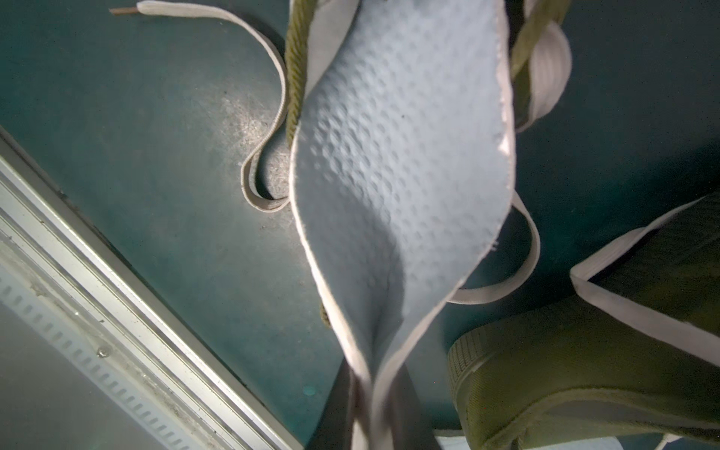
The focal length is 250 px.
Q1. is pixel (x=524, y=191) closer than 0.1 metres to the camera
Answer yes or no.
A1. No

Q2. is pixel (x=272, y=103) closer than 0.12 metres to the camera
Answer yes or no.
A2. No

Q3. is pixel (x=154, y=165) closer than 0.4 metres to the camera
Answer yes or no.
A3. Yes

